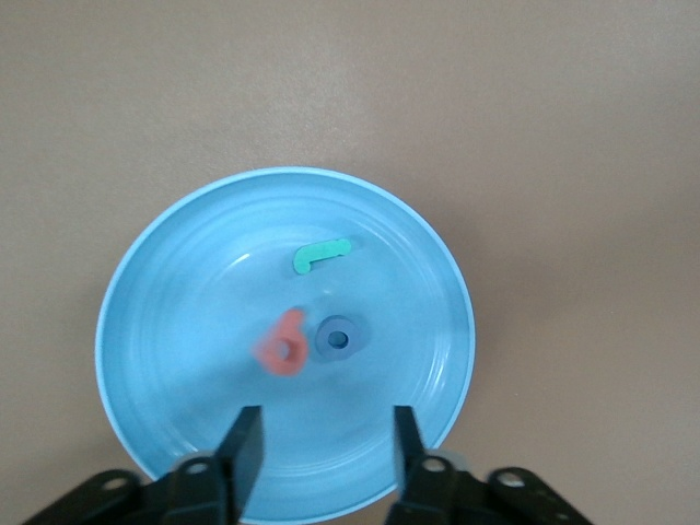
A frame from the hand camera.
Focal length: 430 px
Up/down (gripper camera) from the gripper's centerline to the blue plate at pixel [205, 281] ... up
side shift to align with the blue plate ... 6.9 cm to the left
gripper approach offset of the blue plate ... 6.7 cm
